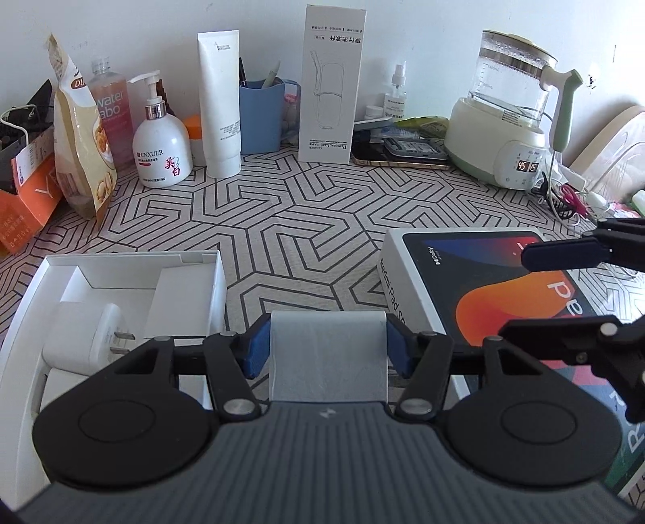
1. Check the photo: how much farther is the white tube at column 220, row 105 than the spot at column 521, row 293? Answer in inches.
about 4.3 inches
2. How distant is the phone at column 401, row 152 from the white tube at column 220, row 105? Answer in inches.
about 10.3 inches
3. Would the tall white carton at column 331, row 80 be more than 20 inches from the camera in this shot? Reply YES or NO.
NO
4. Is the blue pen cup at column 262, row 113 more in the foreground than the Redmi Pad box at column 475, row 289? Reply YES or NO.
NO
